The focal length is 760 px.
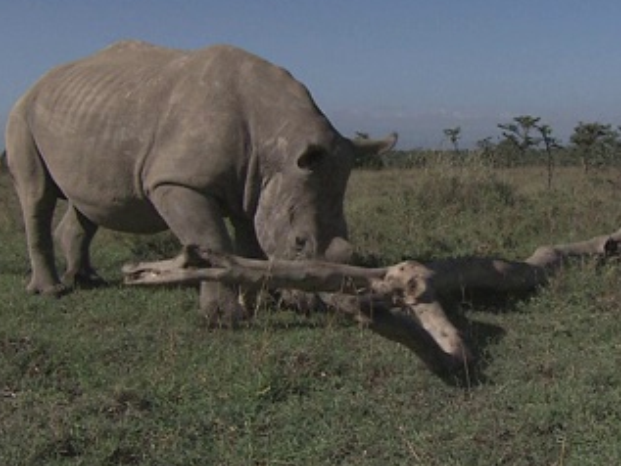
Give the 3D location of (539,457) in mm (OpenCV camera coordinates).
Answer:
(1125, 1103, 3643)

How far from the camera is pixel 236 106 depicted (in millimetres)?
6154

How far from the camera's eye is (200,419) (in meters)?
4.17

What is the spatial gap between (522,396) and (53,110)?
16.9ft

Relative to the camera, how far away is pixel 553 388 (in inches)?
176

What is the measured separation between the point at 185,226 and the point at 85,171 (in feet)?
5.26

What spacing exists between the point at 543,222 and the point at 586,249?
285 cm

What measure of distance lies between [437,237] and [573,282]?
308 centimetres

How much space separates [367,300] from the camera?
4406 mm

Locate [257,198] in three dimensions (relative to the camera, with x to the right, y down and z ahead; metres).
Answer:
(-0.40, -0.27, 6.03)

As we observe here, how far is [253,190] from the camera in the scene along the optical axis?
19.7 feet

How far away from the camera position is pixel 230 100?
20.2ft

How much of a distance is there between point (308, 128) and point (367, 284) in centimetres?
152

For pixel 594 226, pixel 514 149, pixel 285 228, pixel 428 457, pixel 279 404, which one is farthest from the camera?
pixel 514 149

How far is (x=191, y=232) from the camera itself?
583 centimetres

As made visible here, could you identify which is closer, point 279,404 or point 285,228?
point 279,404

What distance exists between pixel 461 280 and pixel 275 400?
2.35 m

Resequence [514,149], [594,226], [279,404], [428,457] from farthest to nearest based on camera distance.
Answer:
[514,149] → [594,226] → [279,404] → [428,457]

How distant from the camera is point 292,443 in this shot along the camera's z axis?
3869 millimetres

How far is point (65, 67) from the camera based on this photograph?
7.95 meters

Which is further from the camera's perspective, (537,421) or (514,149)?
(514,149)

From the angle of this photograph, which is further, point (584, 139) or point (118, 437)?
point (584, 139)

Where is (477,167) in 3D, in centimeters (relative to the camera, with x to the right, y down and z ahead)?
(297, -117, 1325)
